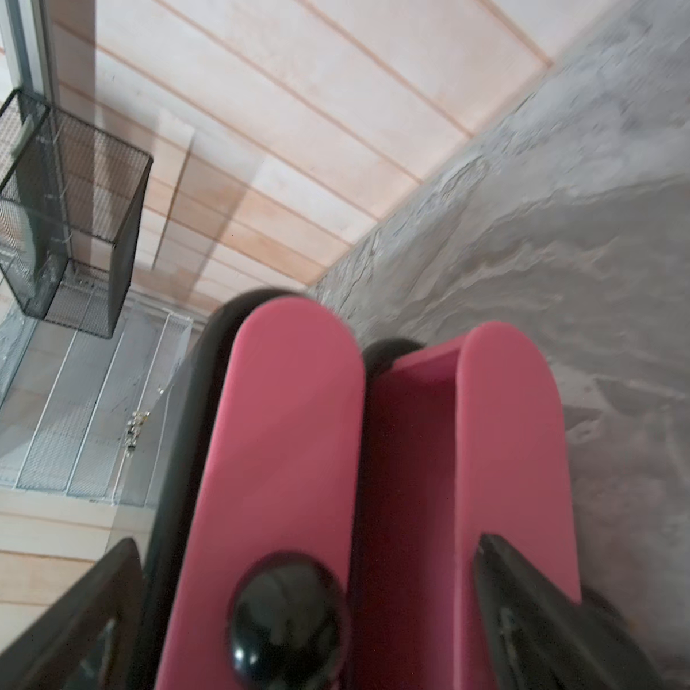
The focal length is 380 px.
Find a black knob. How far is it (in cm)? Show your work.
Location: (287, 609)
Endpoints: (229, 621), (344, 621)
Apparent span = 344 - 229 = 115 px
Actual span ~ 2.8 cm
Distance from the camera = focal length * actual span / apparent span = 380 * 2.8 / 115 = 9.3 cm
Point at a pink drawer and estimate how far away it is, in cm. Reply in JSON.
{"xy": [279, 448], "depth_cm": 12.0}
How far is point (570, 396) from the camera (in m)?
0.202
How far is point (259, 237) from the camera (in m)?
0.594
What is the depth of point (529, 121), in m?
0.285
